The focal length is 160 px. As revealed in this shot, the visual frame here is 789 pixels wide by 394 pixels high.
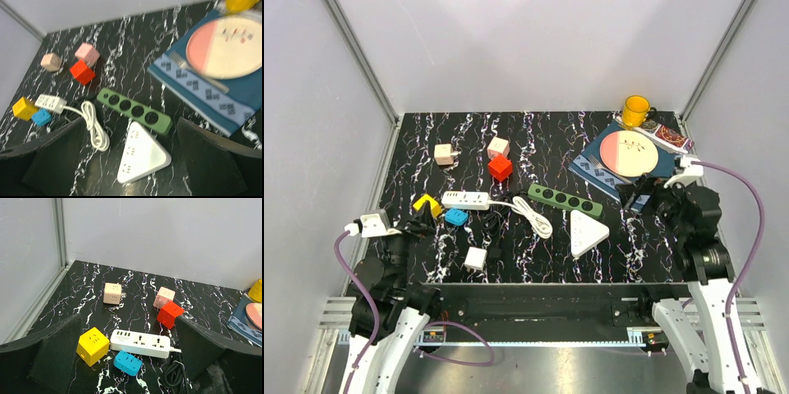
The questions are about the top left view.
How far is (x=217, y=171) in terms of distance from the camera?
0.255ft

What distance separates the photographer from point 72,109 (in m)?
0.513

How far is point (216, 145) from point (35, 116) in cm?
64.9

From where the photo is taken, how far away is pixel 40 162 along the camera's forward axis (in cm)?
7.7

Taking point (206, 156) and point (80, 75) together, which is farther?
point (80, 75)

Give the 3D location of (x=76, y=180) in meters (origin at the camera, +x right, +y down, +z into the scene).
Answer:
(-0.160, 0.231, 0.452)

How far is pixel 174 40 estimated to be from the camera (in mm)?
534

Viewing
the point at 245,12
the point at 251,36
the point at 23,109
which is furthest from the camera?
the point at 23,109

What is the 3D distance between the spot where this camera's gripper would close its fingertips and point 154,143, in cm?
24.0

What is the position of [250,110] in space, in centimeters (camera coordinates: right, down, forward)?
(26.5, 2.3, 35.4)

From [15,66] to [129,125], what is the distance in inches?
28.97

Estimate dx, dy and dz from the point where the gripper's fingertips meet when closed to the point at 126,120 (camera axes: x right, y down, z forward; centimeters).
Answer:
(-1.7, 4.1, 32.5)

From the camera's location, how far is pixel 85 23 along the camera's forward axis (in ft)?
2.566

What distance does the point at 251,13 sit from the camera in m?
0.461

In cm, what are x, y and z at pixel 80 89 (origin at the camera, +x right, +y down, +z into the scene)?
(-19.7, -3.8, 60.4)

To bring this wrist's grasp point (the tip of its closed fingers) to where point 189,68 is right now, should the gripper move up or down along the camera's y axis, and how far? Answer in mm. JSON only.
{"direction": "up", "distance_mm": 111}

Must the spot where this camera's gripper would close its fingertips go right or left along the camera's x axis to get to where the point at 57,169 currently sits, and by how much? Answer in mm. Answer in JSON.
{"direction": "left", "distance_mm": 43}

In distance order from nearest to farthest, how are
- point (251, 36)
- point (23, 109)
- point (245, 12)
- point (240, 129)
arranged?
point (240, 129), point (251, 36), point (245, 12), point (23, 109)

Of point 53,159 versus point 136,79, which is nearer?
point 53,159

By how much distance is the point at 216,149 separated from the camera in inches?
3.07

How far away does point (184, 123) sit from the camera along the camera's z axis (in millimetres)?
125

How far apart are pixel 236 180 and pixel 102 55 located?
0.634m

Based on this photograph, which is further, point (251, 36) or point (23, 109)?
point (23, 109)

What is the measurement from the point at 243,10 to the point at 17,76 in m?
1.005

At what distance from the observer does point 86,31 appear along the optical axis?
29.86 inches

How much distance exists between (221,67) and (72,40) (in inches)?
26.13

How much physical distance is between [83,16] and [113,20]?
0.498 feet
